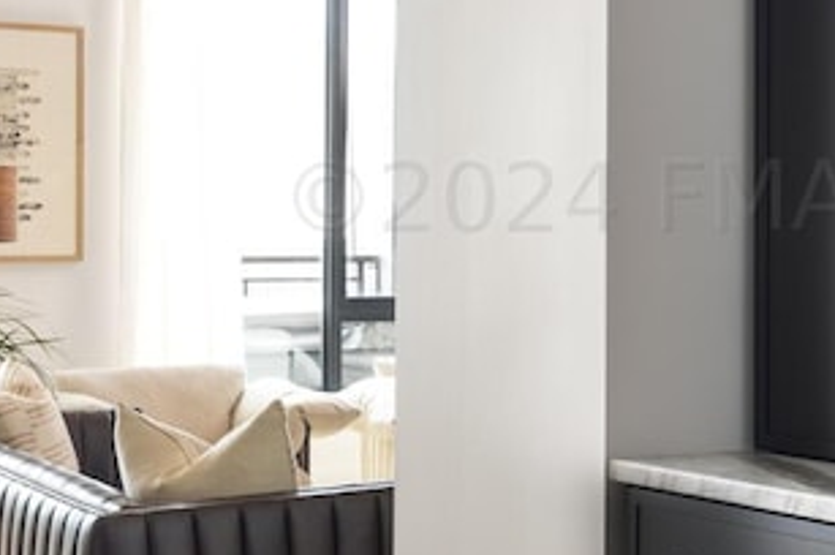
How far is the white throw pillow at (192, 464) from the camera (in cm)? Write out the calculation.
Edge pixels: (117, 459), (297, 449)
Actual size ~ 36.7 cm
Size in pixels = sqrt((297 - 117)**2 + (459 - 449)**2) = 180 px
Focal length ~ 2010 px
Distance from the camera = focal length * actual size / size in pixels = 2010 * 36.7 / 180 = 409.8 cm
